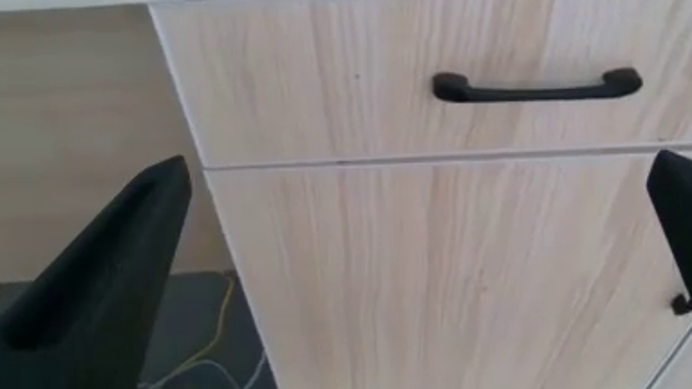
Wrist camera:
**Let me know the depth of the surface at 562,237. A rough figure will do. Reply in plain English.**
The distance from the camera to the surface at 562,237 comes out to 53 centimetres.

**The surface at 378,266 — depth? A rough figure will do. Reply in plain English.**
Judging by eye, the surface at 378,266 is 56 centimetres from the camera.

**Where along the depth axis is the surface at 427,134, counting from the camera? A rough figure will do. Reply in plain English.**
Seen from the camera, the surface at 427,134 lies at a depth of 42 centimetres.

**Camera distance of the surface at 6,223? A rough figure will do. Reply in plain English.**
The surface at 6,223 lies at roughly 125 centimetres from the camera.

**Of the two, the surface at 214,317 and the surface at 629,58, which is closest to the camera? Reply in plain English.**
For the surface at 214,317 versus the surface at 629,58, closer to the camera is the surface at 629,58.

